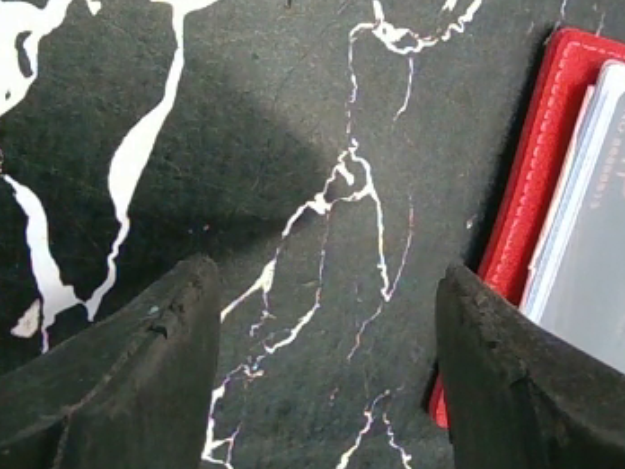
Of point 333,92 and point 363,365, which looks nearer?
point 333,92

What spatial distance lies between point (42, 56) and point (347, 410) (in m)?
0.109

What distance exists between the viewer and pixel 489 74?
17.1 cm

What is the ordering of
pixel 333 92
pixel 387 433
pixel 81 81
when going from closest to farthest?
1. pixel 81 81
2. pixel 333 92
3. pixel 387 433

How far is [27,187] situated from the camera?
5.45 inches

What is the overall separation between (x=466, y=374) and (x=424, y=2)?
0.267 ft

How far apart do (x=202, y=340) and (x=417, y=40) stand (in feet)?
0.249

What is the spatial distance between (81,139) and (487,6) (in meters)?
0.089

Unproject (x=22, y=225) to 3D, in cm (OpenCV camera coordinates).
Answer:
(-5.2, -0.2, 14.1)

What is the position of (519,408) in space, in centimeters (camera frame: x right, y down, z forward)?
(2.2, 1.8, 8.3)

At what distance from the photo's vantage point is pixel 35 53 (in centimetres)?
13.0

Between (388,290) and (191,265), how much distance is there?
56 mm

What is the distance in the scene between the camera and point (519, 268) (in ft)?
0.623

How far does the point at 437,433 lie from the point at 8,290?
11.8cm

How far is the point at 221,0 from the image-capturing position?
14.0cm

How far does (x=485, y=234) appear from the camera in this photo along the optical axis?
190 millimetres

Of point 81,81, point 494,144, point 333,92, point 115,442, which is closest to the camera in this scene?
point 115,442

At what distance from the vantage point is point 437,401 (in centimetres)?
19.8

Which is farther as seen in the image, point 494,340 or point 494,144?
point 494,144

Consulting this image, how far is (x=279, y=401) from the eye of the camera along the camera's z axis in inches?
7.14

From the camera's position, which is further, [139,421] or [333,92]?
[333,92]

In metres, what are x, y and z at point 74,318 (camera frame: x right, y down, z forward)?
(-0.046, 0.016, 0.152)

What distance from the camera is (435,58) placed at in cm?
16.4
